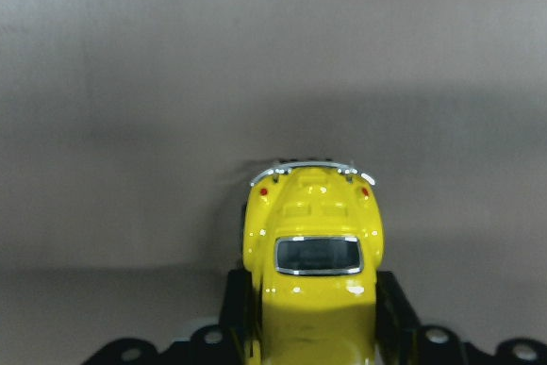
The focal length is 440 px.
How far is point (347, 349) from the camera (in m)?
0.106
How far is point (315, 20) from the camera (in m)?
0.148
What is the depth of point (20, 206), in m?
0.159
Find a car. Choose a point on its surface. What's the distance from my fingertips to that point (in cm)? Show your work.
Where the fingertips would meet: at (309, 297), depth ≈ 16.0 cm
Car: at (312, 238), depth ≈ 12.9 cm
Forward = object depth - fingertip depth = 12.9 - 16.0 = -3.1 cm
Right of the fingertips ≈ -0.2 cm
Down from the fingertips ≈ -2.9 cm
Straight-line distance = √(forward² + right² + down²) = √((-3.1)² + (-0.2)² + (-2.9)²) = 4.2 cm
